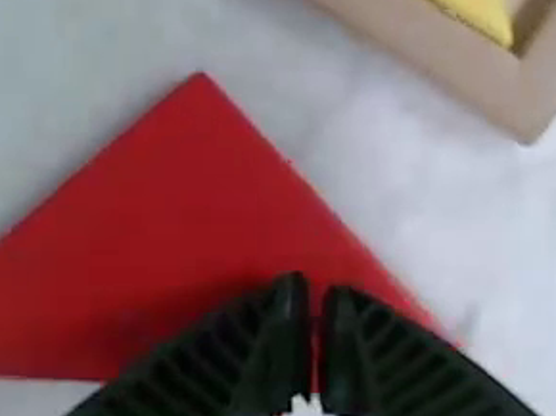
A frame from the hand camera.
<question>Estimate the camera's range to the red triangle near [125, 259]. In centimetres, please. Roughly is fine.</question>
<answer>The depth is 14 centimetres.</answer>
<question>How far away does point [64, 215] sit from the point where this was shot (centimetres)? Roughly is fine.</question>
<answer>Point [64, 215] sits about 14 centimetres away.</answer>
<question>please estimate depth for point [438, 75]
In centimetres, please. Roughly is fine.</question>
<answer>It's roughly 14 centimetres from the lens.</answer>
